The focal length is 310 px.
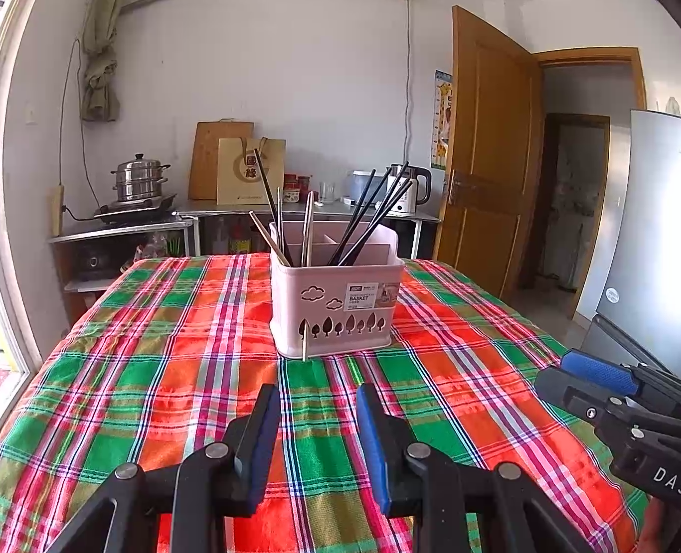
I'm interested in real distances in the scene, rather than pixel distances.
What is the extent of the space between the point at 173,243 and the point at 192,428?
1.171 meters

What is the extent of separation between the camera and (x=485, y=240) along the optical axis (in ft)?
5.308

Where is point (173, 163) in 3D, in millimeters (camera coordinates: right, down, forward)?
(-886, -643, 1414)

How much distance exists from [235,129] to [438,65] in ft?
4.386

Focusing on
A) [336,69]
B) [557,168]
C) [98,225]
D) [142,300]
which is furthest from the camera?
[557,168]

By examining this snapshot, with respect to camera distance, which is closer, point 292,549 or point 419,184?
point 292,549

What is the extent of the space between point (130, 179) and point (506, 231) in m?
2.028

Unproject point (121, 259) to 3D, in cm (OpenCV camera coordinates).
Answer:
(-101.6, -10.9, 117.3)

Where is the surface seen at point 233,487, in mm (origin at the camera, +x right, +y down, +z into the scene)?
(-26, 52, 60)

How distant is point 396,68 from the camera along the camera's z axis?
1.529 metres

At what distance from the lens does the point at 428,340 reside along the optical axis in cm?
39.7

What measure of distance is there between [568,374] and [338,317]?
259 mm

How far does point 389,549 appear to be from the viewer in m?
0.140

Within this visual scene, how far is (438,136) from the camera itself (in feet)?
5.752

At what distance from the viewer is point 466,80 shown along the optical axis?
122.2 cm

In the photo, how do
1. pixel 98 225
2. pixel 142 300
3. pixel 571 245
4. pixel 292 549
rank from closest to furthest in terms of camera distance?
pixel 292 549, pixel 142 300, pixel 98 225, pixel 571 245

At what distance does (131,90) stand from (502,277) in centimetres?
250.5

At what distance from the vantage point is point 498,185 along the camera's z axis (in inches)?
59.76

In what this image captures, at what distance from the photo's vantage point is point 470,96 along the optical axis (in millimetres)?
1260

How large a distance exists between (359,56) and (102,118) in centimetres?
147.5

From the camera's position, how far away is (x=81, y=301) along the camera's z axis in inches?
45.79

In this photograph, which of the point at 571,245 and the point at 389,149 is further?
the point at 571,245

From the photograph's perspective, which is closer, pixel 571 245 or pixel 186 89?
pixel 186 89
